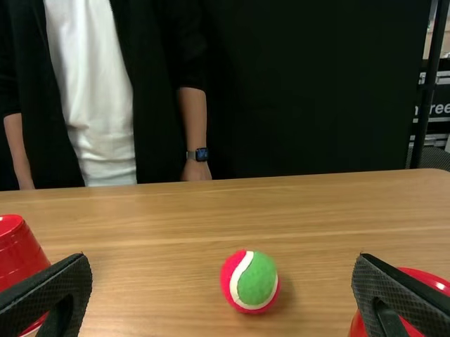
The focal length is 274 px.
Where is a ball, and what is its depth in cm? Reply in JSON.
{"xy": [250, 282], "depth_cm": 27.3}
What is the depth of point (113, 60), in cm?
61.7
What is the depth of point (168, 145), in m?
0.677
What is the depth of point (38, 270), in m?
0.313
